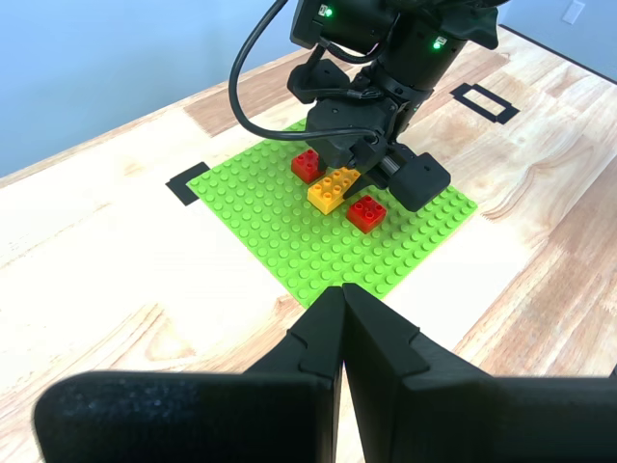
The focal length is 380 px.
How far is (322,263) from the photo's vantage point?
0.399m

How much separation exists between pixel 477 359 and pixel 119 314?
1.114ft

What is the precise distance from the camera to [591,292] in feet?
1.340

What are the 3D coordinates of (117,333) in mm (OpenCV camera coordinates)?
(-172, 93, 343)

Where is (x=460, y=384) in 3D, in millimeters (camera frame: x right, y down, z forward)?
(17, 17, 41)

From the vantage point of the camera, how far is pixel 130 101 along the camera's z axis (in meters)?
1.043

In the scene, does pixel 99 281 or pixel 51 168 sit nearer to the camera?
pixel 99 281

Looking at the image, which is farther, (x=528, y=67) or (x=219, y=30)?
(x=219, y=30)

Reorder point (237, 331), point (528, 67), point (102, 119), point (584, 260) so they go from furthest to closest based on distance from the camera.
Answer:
point (102, 119)
point (528, 67)
point (584, 260)
point (237, 331)

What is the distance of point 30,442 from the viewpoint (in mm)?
290

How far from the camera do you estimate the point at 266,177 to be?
0.469m

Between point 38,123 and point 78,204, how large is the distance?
2.183 ft

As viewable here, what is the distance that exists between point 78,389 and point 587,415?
47mm

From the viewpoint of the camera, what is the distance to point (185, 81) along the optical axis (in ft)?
3.699

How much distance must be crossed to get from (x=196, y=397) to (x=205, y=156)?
1.555 ft

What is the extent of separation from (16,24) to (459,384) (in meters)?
1.040

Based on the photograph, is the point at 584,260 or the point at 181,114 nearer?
the point at 584,260

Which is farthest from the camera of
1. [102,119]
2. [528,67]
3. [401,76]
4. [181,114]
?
[102,119]

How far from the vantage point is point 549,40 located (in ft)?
6.740

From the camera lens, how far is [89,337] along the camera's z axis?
1.113 ft

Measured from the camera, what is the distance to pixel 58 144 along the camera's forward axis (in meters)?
0.974

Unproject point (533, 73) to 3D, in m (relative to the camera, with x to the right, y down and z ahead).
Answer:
(0.405, -0.279, 0.667)

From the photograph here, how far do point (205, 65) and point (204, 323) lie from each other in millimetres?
1002
